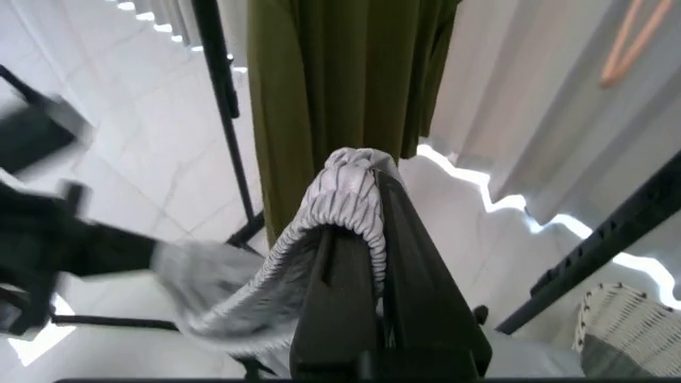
The nearer to the camera, of the spot at pixel (214, 153) and the spot at pixel (502, 235), is the spot at pixel (502, 235).
The spot at pixel (167, 83) has a depth from the camera of 167.0cm.
Measured from the camera, the spot at pixel (634, 164) is 89.6cm away.
The z-distance from the camera to the spot at pixel (154, 170) is 129.6cm.
For the spot at pixel (515, 317) versus the spot at pixel (650, 250), the deeper object is the spot at pixel (650, 250).
